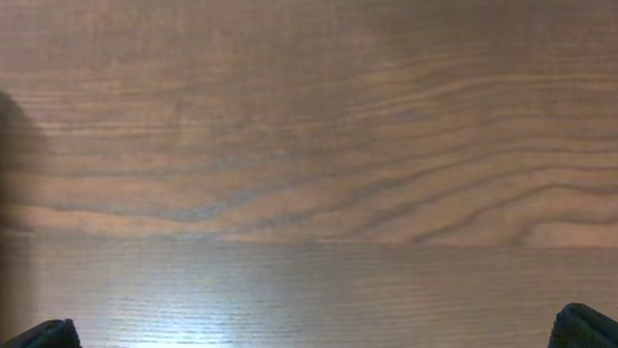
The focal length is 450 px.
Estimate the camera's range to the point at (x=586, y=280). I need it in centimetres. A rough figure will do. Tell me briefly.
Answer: The point at (x=586, y=280) sits 32 cm from the camera.
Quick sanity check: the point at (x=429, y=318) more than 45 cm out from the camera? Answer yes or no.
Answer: No
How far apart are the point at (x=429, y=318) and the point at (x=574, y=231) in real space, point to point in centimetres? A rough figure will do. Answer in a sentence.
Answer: In the real scene, the point at (x=429, y=318) and the point at (x=574, y=231) are separated by 12 cm, point to point.
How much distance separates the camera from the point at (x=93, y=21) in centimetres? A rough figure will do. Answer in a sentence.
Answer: From the lens, the point at (x=93, y=21) is about 35 cm away.
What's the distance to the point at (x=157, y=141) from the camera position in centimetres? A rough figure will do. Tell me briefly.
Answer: The point at (x=157, y=141) is at a depth of 34 cm.
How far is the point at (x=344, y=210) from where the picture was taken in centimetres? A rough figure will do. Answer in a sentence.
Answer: From the look of it, the point at (x=344, y=210) is 33 cm from the camera.
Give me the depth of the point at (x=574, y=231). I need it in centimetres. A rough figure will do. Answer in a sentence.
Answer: The point at (x=574, y=231) appears at a camera distance of 32 cm.
